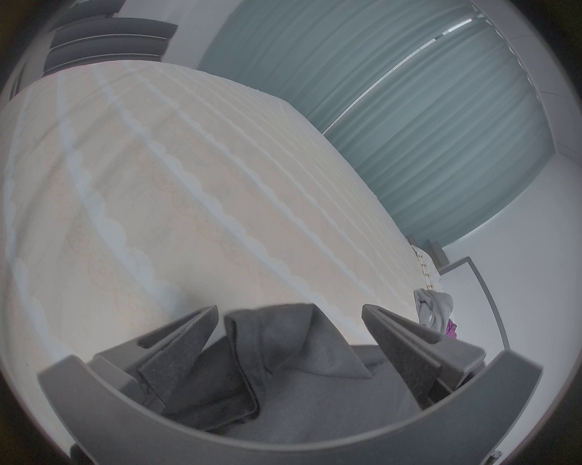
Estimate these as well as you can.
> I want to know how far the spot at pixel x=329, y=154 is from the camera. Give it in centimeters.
64.6 cm
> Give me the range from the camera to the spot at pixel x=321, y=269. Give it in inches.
7.3 in
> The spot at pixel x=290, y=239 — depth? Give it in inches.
7.0 in
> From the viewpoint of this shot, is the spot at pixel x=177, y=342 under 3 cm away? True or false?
false
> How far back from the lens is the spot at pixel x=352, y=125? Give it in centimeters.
107.3 cm
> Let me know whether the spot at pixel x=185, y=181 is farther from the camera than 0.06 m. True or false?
true
